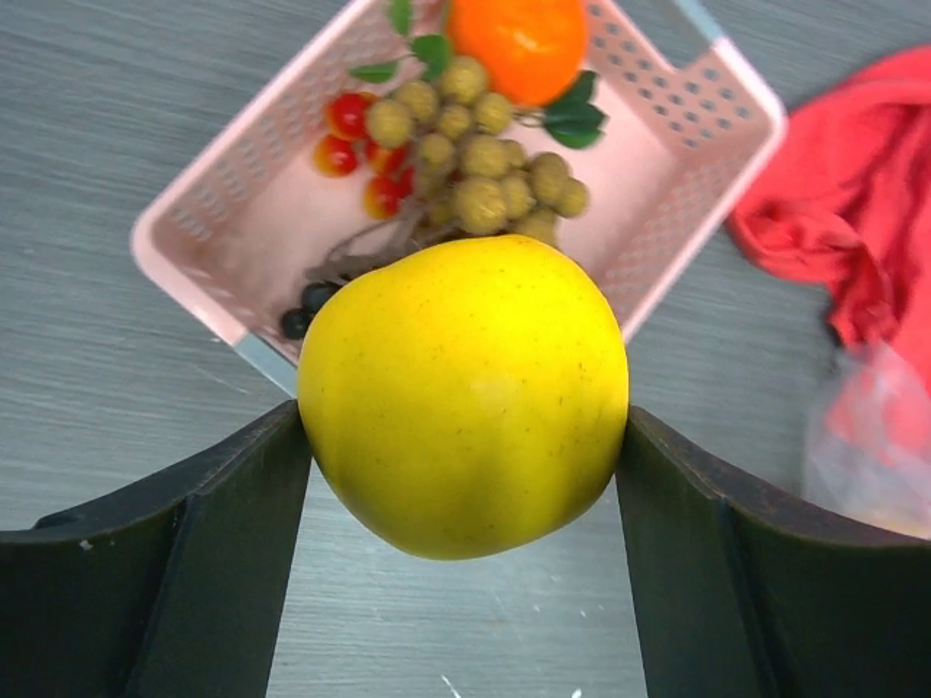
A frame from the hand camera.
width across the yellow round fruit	71 millimetres
